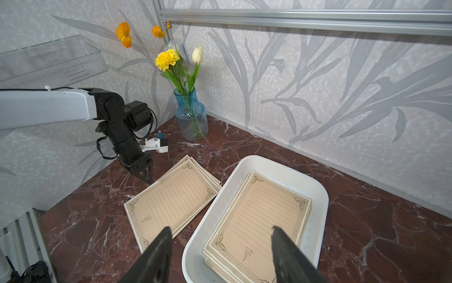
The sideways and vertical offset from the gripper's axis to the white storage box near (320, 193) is 10.3 inches right and 8.4 inches down.
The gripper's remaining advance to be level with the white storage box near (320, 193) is 10.3 inches.
